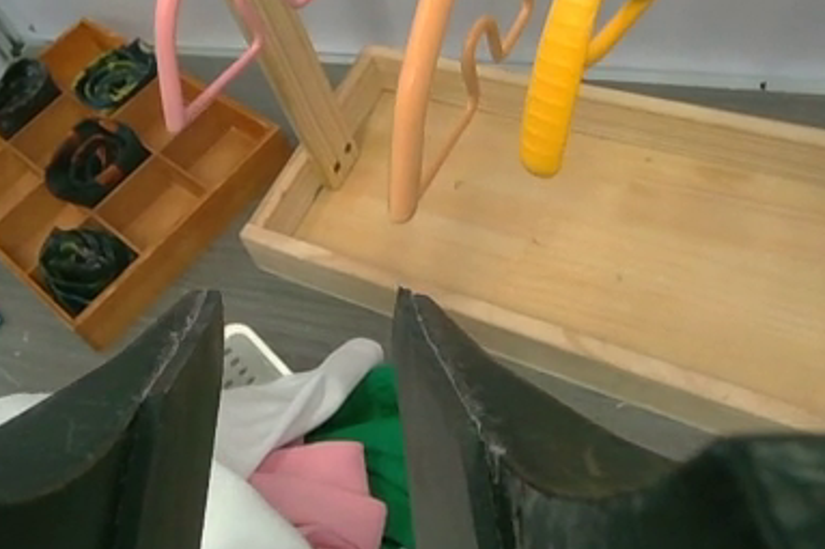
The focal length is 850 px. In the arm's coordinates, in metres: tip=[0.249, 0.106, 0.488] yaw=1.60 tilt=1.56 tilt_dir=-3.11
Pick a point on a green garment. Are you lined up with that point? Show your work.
Green garment: pixel (369, 416)
Spot straight below the gripper: below the picture
Offset right in the picture ≈ -0.066 m
Offset up in the picture ≈ 0.156 m
Picture right, in the arm's axes = (cos(yaw), sin(yaw)) = (cos(1.60), sin(1.60)) = (-0.029, 1.000)
Picture up, in the arm's axes = (-sin(yaw), cos(yaw)) = (-1.000, -0.029)
Move = offset right × picture right + offset up × picture up = -0.066 × (-0.029, 1.000) + 0.156 × (-1.000, -0.029) = (-0.154, -0.071) m
Goal = tip + move = (0.249, 0.106) + (-0.154, -0.071) = (0.095, 0.035) m
Length of the move = √((-0.154)² + (-0.071)²) = 0.170 m
Lined up (within 0.02 m)? 0.170 ≥ 0.02, so no
